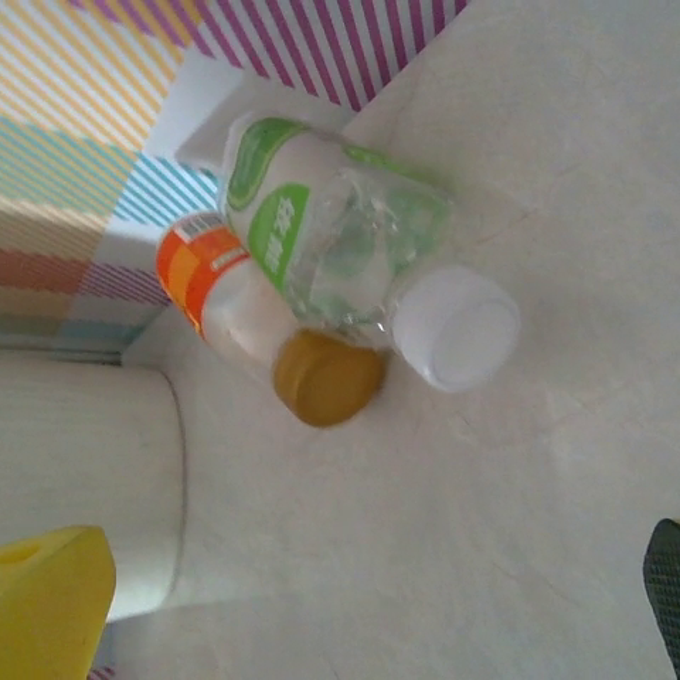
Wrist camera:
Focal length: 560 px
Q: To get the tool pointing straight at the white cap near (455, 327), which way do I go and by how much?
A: 2.0 centimeters right / 1.3 centimeters up
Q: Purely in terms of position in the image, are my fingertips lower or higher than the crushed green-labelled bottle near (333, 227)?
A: lower
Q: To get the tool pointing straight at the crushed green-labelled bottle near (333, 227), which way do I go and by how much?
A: 1.4 centimeters left / 2.7 centimeters up
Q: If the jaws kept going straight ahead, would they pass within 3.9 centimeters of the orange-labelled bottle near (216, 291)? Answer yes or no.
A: no
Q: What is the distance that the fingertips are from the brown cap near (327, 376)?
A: ~11.9 centimeters
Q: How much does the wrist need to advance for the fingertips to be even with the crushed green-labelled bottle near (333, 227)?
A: ~10.7 centimeters
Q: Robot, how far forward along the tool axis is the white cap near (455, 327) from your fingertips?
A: ~6.1 centimeters
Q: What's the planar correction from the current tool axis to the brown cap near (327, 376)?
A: 1.8 centimeters left / 3.1 centimeters down
